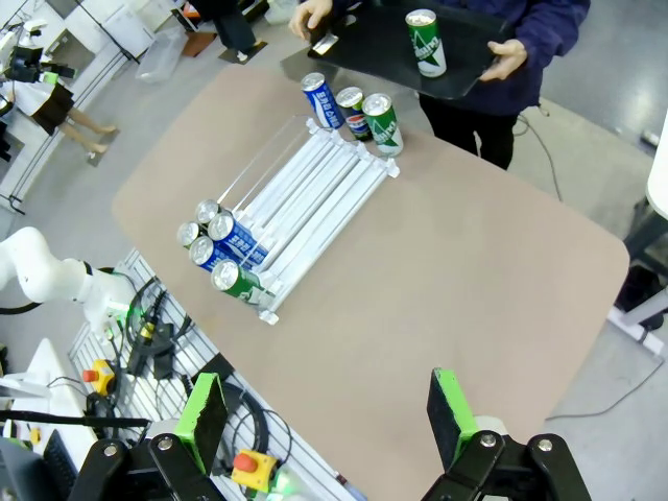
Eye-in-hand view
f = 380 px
<question>Tell me the depth offset from the point at column 496, row 28 to the point at column 134, row 160. I need it in centimetres.</question>
<answer>205.0 cm</answer>
<question>Which object, the point at column 485, row 386 or the point at column 307, row 382, has more distance to the camera?</question>
<answer>the point at column 307, row 382</answer>
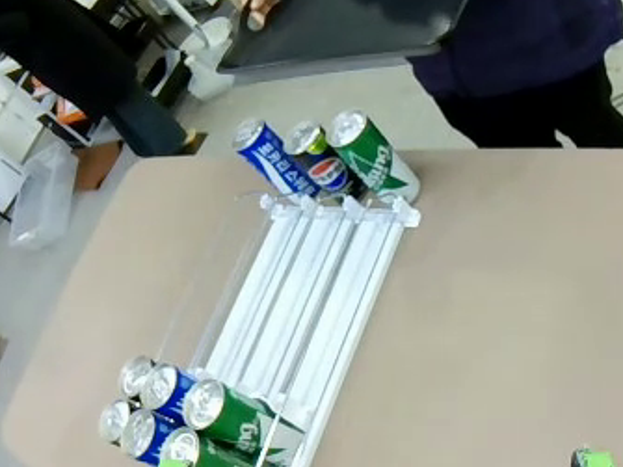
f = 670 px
<question>Tell me the depth offset from the point at column 43, row 354 to the point at column 39, row 168. I need it in centimetres.</question>
<answer>262.9 cm</answer>
<question>Which object, the point at column 2, row 205 or the point at column 179, row 127, has more distance to the camera?</question>
<answer>the point at column 2, row 205</answer>
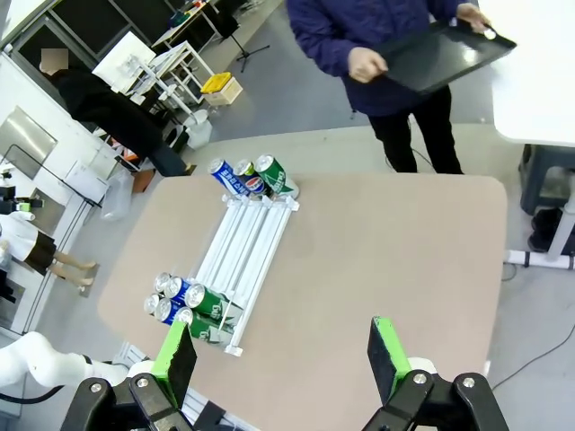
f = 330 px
<question>Tell me the depth offset from the point at column 105, row 296 to the point at column 178, row 108. I need it in centimetres.</question>
<answer>262.1 cm</answer>
<question>Which object, the point at column 519, row 140 or the point at column 482, row 167, has more distance to the camera?</question>
<answer>the point at column 482, row 167</answer>
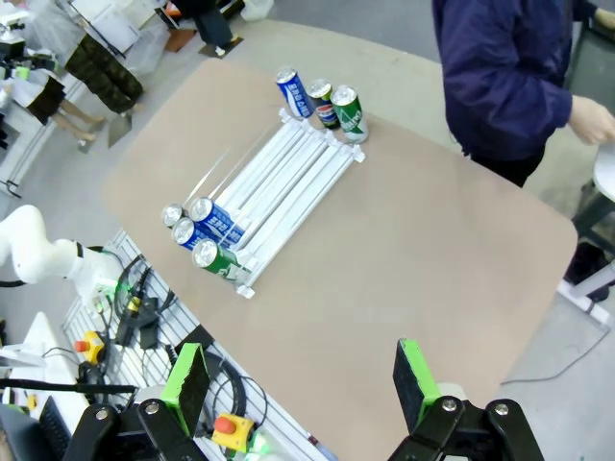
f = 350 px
<question>Tell me the depth offset from the point at column 585, row 209 to the point at column 61, row 294. I need it in centimetres.</question>
<answer>113.8 cm</answer>
<question>Which object, the point at column 95, row 387 or the point at column 70, row 155, has more distance to the camera?</question>
<answer>the point at column 70, row 155</answer>
